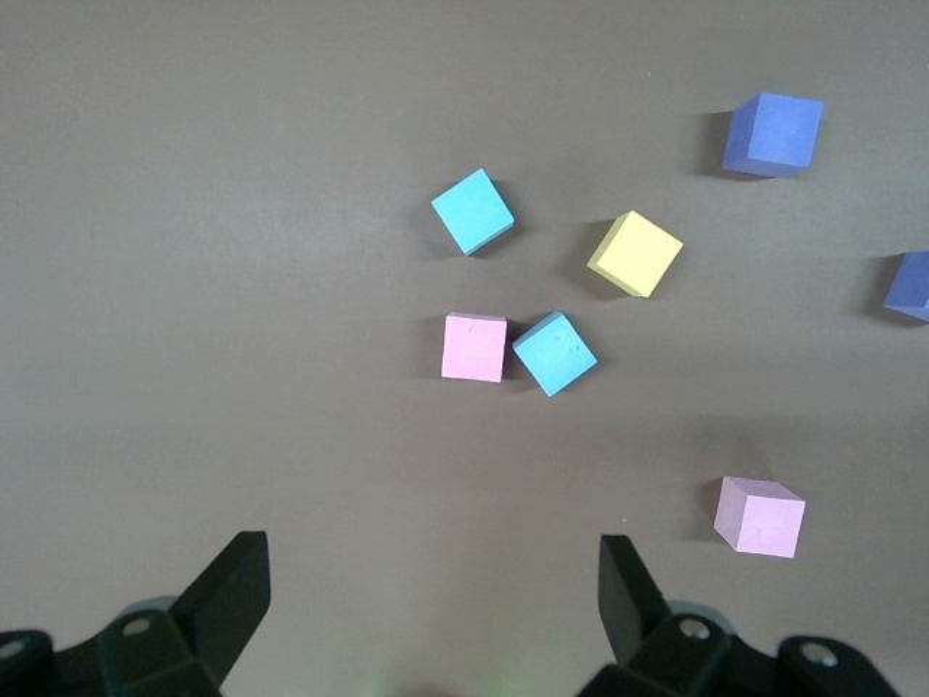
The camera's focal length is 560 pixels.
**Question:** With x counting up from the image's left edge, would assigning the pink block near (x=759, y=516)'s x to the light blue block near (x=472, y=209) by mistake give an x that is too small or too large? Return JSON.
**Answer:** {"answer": "too large"}

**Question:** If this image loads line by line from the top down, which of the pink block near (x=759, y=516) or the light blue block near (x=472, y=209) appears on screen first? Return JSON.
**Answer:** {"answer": "the light blue block"}

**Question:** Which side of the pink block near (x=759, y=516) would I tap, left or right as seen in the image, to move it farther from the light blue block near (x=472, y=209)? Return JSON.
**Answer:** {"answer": "left"}

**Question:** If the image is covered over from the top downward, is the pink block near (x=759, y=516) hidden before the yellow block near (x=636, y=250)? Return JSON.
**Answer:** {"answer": "no"}

